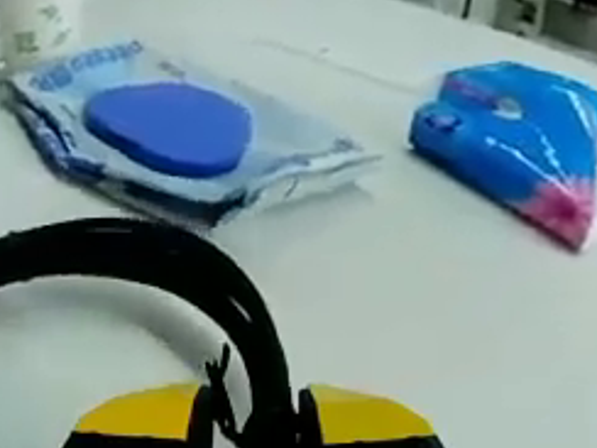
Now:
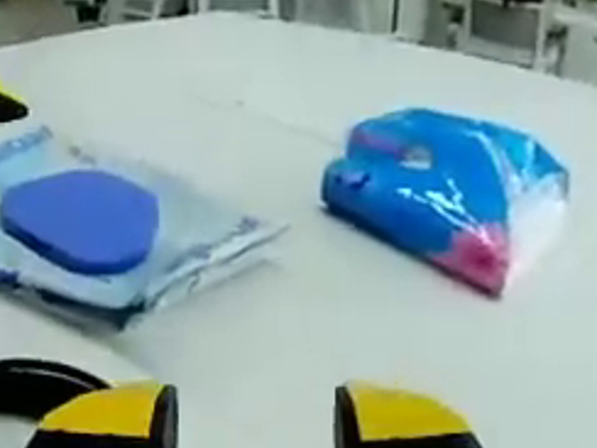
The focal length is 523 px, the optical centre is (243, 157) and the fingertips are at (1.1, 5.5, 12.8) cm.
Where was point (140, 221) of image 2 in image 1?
[232, 133]
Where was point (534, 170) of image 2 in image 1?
out of view
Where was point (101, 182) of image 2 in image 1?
[192, 94]
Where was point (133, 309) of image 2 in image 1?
[230, 203]
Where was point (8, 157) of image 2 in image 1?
[95, 65]
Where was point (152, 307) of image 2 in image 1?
[252, 201]
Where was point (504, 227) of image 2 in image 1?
[591, 183]
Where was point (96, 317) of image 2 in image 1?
[187, 212]
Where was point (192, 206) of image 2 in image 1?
[287, 122]
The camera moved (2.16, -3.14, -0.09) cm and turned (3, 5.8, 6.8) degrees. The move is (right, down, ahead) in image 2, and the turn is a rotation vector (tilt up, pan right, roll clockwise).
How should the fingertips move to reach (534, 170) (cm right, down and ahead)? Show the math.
Same point in image 1: out of view, so can't triangulate
Estimated depth ≈ 26.9 cm
Right of the camera ≈ 16.8 cm
Down from the camera ≈ 0.7 cm
From the fingertips = (right, down, depth) - fingertips = (16.8, 0.7, 26.9) - (1.1, 5.5, 12.8) = (15.7, -4.8, 14.1) cm
Between the fingers? no
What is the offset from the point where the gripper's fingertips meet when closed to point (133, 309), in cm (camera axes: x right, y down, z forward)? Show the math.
Same point in image 1: (230, 203)
Lens distortion: too large to triangulate
Estimated depth ≈ 20.8 cm
Right of the camera ≈ -4.6 cm
Down from the camera ≈ 6.3 cm
From the fingertips = (right, down, depth) - fingertips = (-4.6, 6.3, 20.8) - (1.1, 5.5, 12.8) = (-5.7, 0.8, 8.0) cm
Between the fingers? no
